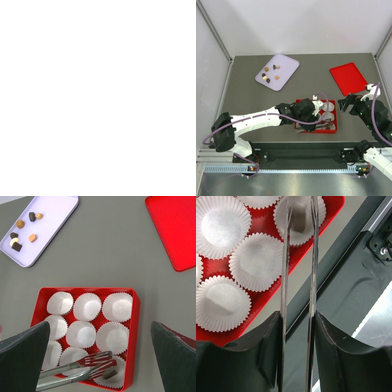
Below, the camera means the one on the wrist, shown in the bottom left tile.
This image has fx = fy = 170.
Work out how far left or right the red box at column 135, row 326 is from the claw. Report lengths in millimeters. Just about 72 mm right.
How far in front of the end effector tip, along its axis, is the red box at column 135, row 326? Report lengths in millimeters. 112 mm.
